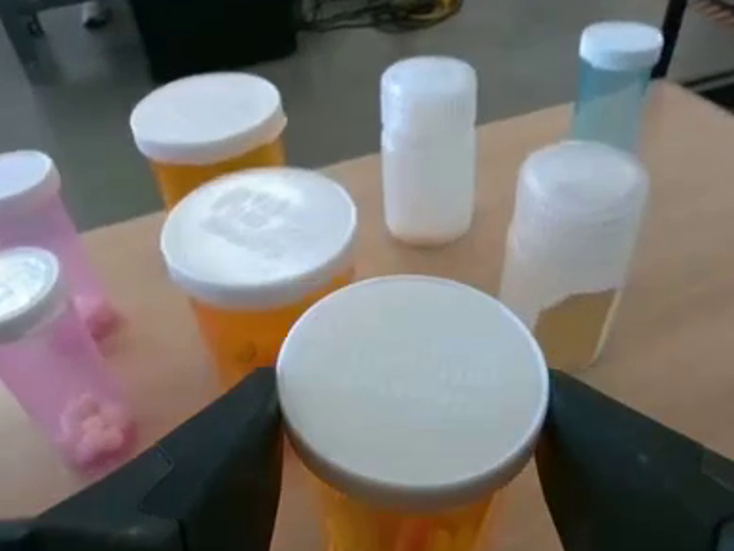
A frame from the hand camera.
the white-capped bottle at <430, 84> width, estimated (cm) = 3.3
the white-capped bottle at <430, 84> long side (cm) = 6.6
camera-to-pink bottle at <10, 188> distance (cm) = 17.2
